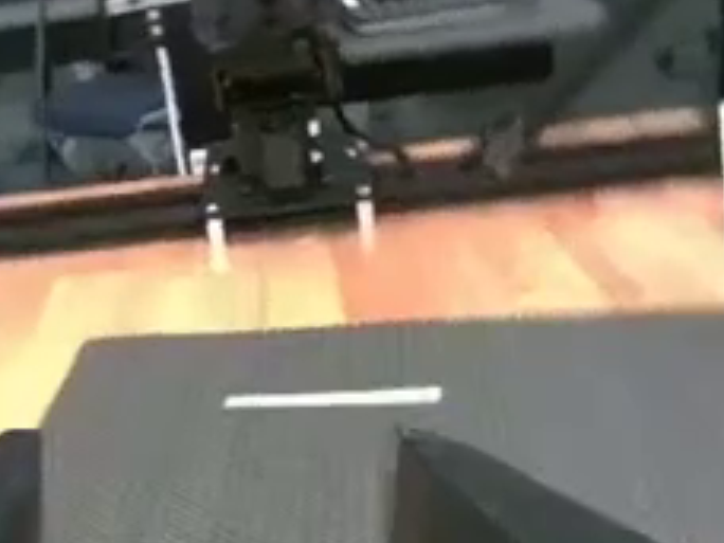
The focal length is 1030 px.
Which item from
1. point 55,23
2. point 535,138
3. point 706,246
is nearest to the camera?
point 706,246

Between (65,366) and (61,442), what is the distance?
88 millimetres

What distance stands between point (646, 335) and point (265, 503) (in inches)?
9.17

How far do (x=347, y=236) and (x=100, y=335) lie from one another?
207 mm

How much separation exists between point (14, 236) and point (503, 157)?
37.3 centimetres

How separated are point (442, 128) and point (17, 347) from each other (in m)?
0.572

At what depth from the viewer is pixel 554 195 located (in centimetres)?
78.8

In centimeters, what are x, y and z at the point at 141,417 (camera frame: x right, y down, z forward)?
(-11.1, 7.4, 50.8)

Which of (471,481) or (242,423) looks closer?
(471,481)

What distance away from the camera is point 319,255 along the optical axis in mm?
704

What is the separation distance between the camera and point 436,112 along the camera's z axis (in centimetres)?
107.3

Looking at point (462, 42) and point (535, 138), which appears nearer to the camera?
point (535, 138)

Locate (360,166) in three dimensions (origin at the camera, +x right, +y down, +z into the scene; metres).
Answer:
(-0.004, -0.078, 0.787)

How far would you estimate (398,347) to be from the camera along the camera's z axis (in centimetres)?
56.4

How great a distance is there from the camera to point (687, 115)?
85.2 centimetres

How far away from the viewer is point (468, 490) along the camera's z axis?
9.2 cm

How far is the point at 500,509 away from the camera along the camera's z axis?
3.44 inches

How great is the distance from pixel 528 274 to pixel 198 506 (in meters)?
0.290

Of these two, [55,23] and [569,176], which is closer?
[569,176]

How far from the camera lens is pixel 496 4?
115.6 centimetres

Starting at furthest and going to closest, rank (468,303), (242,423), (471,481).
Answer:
(468,303)
(242,423)
(471,481)

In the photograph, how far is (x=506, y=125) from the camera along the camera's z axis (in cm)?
78.8

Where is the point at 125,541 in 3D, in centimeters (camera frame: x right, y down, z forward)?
(-9.6, 11.0, 40.8)
